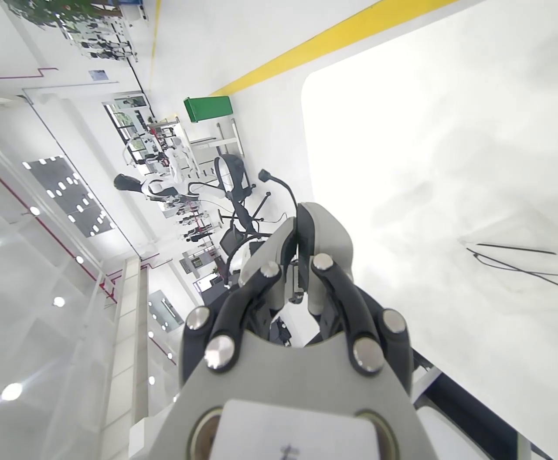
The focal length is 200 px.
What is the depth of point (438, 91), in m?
0.237
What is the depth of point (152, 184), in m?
2.245
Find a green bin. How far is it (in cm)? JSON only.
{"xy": [198, 107], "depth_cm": 215.7}
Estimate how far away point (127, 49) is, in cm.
525.6
